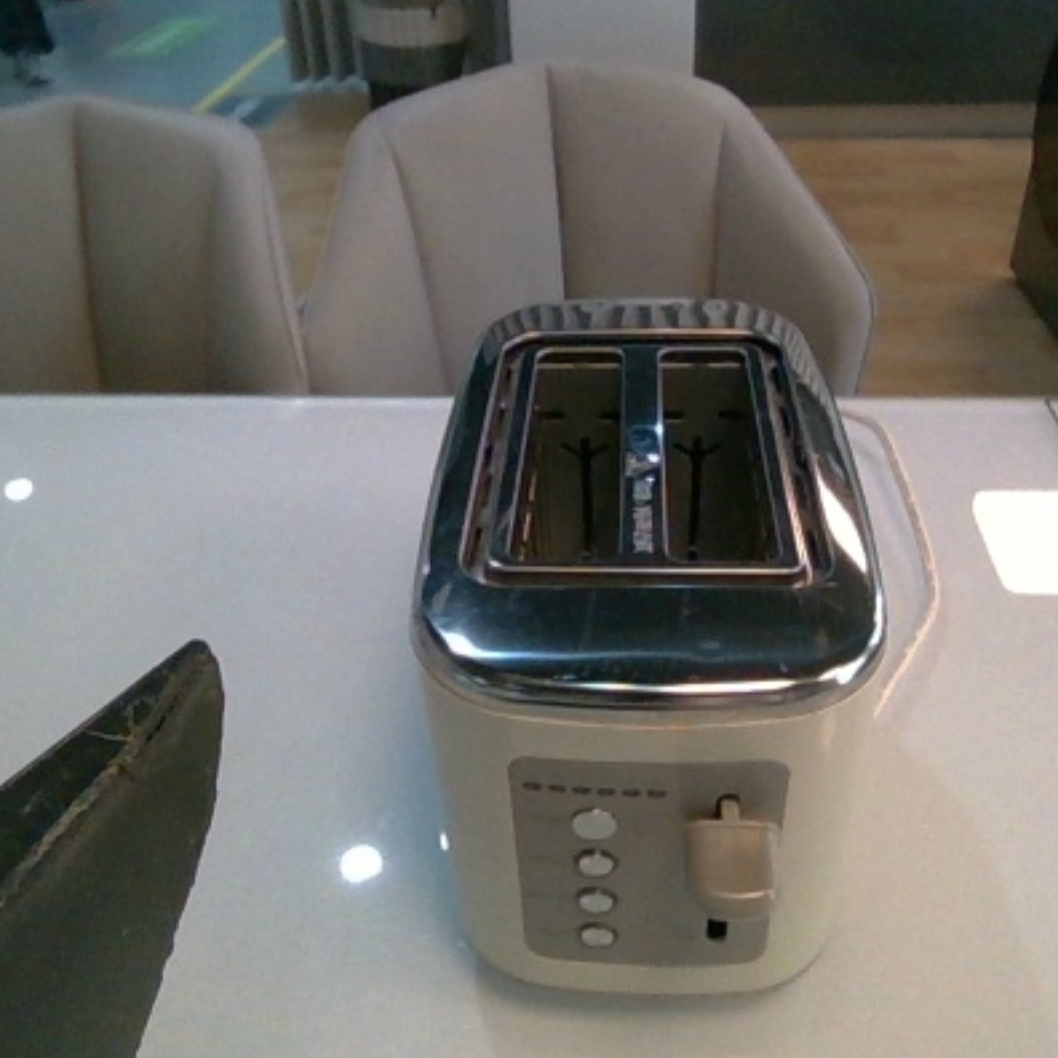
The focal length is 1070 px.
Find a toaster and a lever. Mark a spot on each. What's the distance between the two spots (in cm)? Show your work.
Toaster: pixel (650, 597), depth ≈ 32.7 cm
Lever: pixel (733, 850), depth ≈ 32.8 cm
Difference across the image ≈ 8.3 cm
Depth difference = 32.8 − 32.7 = 0.1 cm
Straight-line distance = √(difference across the image² + depth difference²) = √(8.3² + 0.1²) = 8.3 cm
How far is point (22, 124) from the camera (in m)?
0.910
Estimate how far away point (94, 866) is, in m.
0.077
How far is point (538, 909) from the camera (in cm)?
36.7
